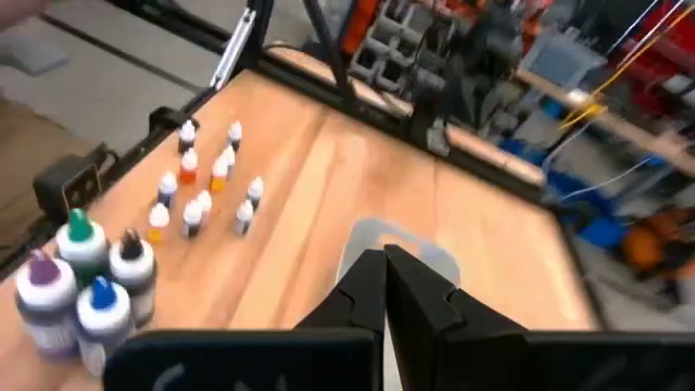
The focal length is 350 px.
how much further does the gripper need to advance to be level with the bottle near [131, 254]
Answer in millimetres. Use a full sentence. The forward distance from the fingertips along the gripper's axis to the bottle near [131, 254] is 121 mm.
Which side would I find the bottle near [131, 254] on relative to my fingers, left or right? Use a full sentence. Aligning the TCP with the bottle near [131, 254] requires a shift to the left.
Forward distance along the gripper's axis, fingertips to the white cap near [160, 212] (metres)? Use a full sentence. Looking down the gripper's axis, the fingertips are behind the white cap near [160, 212] by 0.228 m.
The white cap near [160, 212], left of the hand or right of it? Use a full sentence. Relative to the end effector, the white cap near [160, 212] falls on the left.
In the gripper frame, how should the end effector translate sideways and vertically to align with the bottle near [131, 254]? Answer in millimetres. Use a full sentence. It's 164 mm left and 70 mm down in the gripper's frame.
